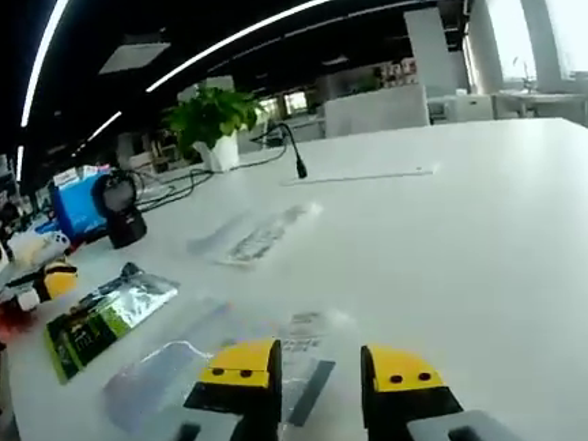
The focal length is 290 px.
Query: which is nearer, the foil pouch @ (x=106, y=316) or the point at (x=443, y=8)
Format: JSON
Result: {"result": "foil pouch @ (x=106, y=316)"}
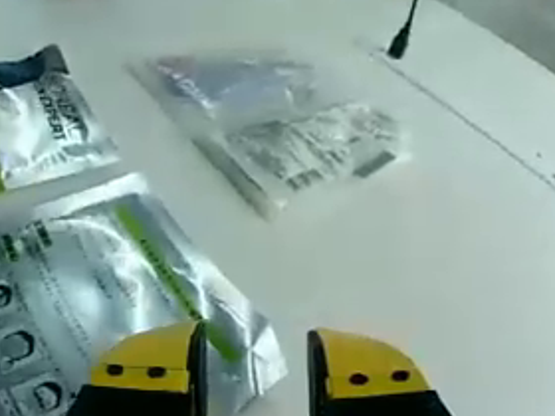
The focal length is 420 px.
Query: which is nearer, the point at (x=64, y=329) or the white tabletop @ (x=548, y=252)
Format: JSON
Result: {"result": "point at (x=64, y=329)"}
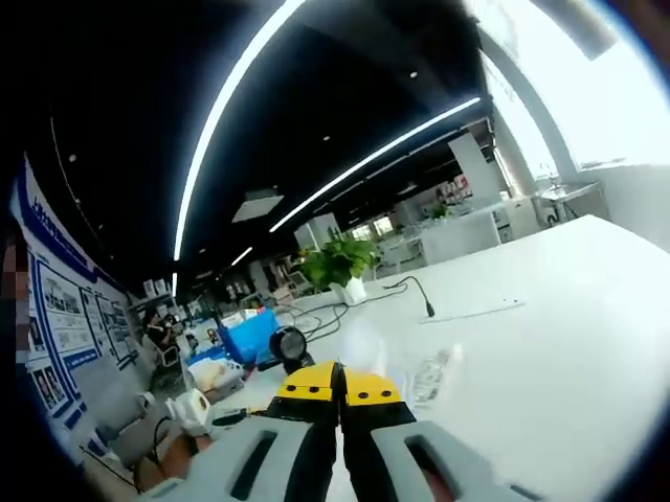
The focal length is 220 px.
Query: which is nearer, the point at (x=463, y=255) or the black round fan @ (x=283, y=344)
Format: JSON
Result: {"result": "black round fan @ (x=283, y=344)"}
